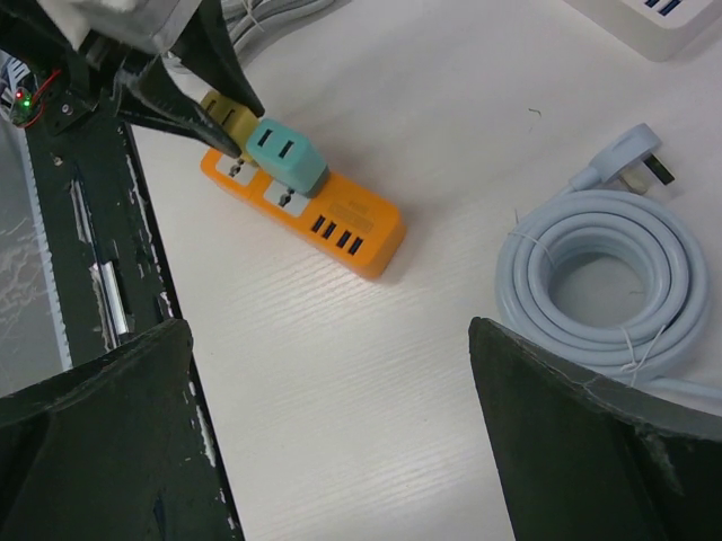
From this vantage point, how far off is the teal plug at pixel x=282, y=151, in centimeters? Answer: 29.9cm
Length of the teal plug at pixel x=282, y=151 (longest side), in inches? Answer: 2.2in
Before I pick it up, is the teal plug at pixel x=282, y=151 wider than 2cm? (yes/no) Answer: yes
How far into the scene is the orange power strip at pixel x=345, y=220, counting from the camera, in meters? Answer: 0.322m
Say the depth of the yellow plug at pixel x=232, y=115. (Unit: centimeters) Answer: 31.7cm
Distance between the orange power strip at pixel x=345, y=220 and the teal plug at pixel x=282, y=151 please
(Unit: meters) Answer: 0.061m
